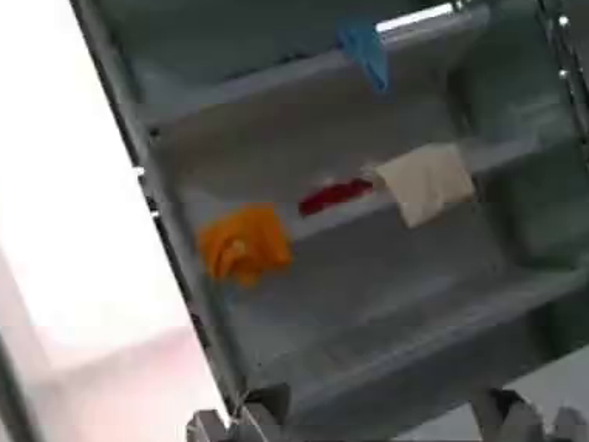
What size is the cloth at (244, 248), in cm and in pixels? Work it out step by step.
True size ≈ 17.4 cm
Opposite edges: (208, 267), (281, 230)
Apparent size = √((281 - 208)² + (267 - 230)²) = 82 px
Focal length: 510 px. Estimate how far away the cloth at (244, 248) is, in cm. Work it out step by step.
Distance = focal length × true size / apparent size = 510 × 17.4 / 82 = 108.2 cm
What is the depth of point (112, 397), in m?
1.61
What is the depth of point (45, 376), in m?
1.58
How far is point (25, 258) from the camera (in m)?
1.56
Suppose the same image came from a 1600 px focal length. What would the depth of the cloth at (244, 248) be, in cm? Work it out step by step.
Distance = focal length × true size / apparent size = 1600 × 17.4 / 82 = 339.5 cm
